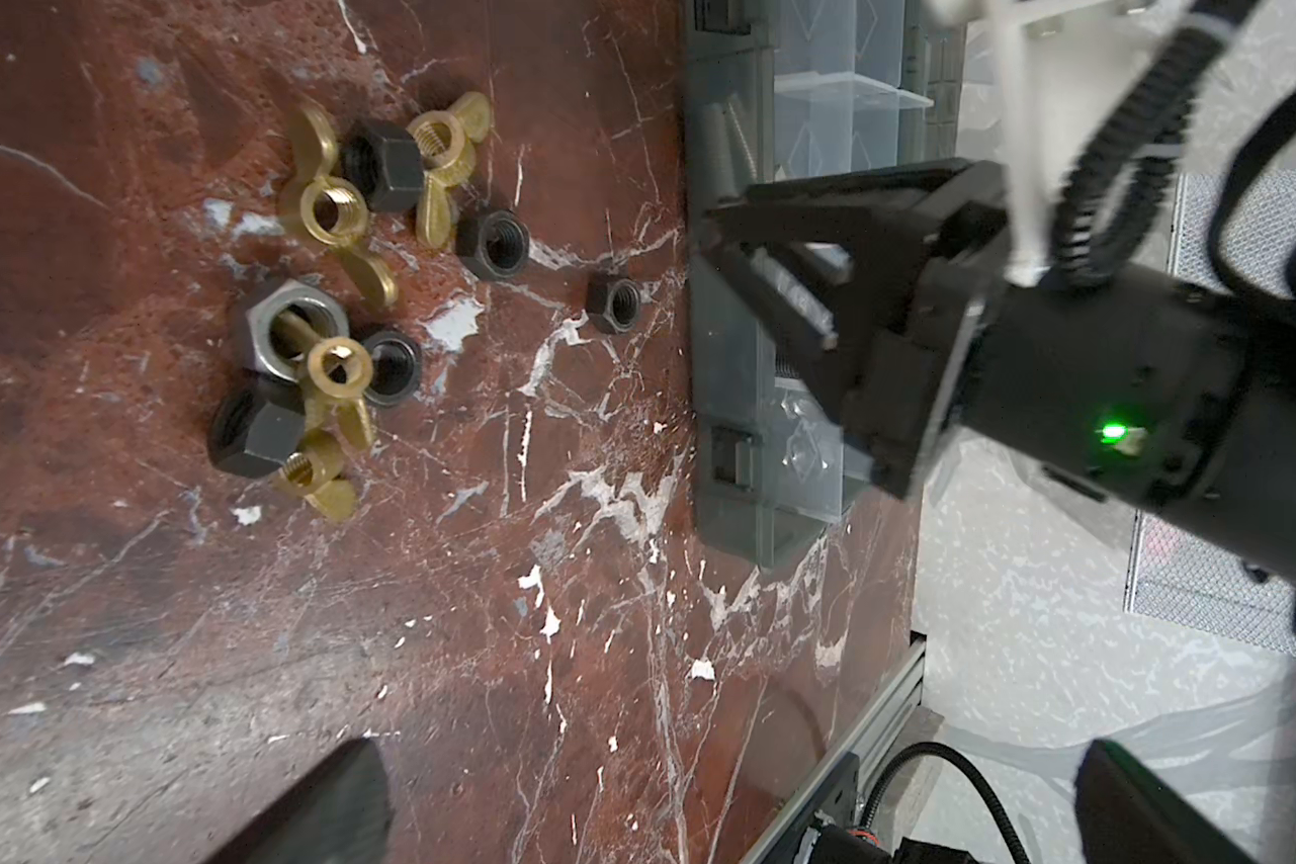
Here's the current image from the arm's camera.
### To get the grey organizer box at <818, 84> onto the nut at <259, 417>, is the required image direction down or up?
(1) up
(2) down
2

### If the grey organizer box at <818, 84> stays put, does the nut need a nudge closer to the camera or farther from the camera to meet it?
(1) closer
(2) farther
2

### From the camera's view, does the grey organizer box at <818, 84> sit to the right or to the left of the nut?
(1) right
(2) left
1

